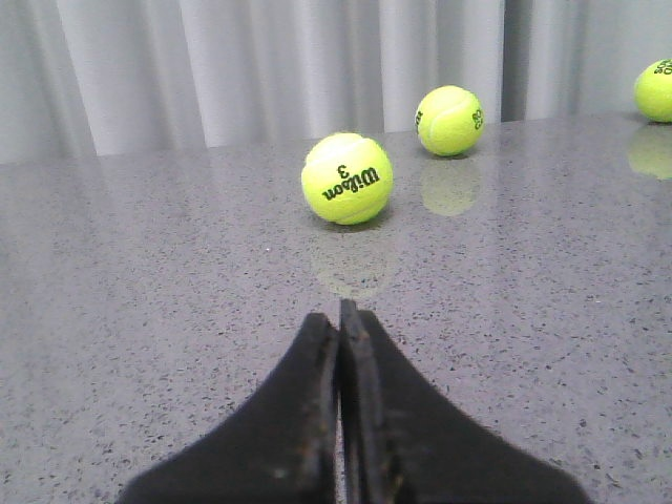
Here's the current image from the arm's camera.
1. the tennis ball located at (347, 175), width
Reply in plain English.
Best guess: 6.6cm.
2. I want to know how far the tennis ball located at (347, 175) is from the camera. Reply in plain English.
It's about 35.9cm away.
